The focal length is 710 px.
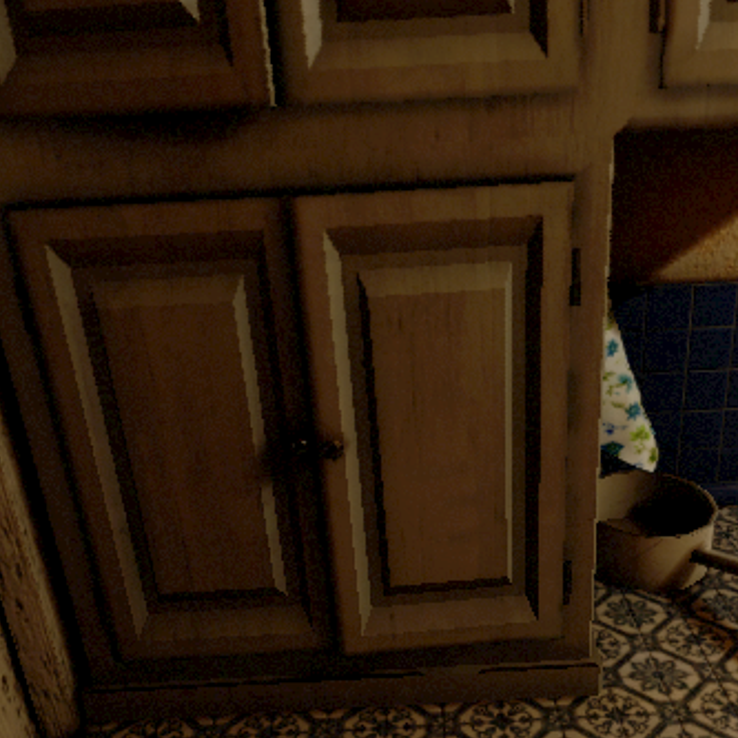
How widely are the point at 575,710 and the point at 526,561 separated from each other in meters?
0.22

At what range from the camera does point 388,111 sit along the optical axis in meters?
0.72

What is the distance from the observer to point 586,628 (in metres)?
0.93

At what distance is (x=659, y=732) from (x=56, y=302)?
0.90 metres

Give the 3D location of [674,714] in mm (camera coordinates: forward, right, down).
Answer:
(900, 406, 457)

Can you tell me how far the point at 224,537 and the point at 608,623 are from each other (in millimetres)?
610

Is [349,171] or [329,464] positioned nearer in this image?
[349,171]

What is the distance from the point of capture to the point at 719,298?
1.24m

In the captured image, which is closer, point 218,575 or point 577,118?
point 577,118

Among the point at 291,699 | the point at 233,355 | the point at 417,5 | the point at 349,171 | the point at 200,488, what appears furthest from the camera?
the point at 291,699

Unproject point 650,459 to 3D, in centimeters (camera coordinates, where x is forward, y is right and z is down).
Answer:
(107, 44, 14)

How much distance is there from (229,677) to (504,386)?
0.56m

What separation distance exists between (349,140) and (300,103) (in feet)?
0.19

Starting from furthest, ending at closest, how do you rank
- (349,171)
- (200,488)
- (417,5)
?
1. (200,488)
2. (349,171)
3. (417,5)

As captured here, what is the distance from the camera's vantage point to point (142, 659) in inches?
38.0

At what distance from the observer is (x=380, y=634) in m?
0.92

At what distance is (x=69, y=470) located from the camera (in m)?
0.88

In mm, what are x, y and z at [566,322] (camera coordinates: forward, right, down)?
(778, 222, -51)

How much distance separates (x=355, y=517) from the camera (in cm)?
87

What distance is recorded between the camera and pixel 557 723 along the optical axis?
35.7 inches

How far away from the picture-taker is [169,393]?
2.72 feet

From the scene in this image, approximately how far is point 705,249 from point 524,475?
0.67 m
